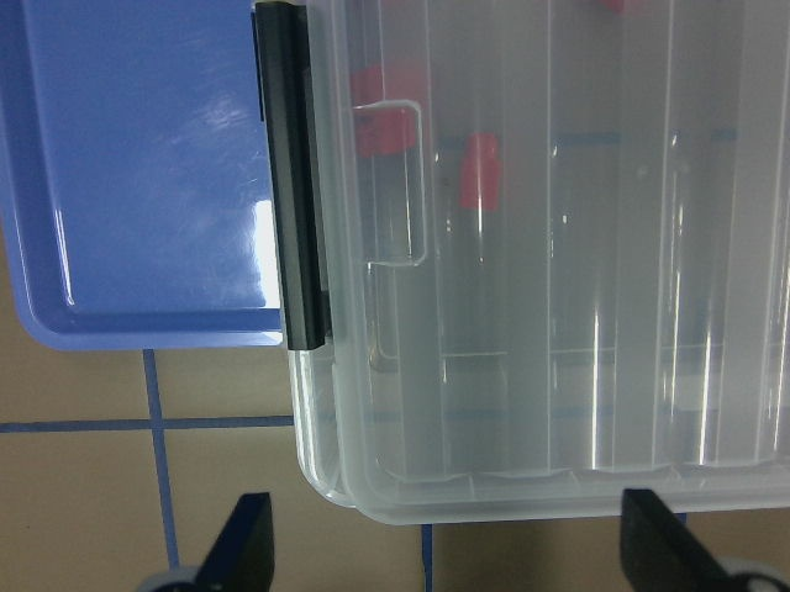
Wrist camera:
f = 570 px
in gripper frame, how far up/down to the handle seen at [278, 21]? 7.0 inches up
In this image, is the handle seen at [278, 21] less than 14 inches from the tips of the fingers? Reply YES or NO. YES
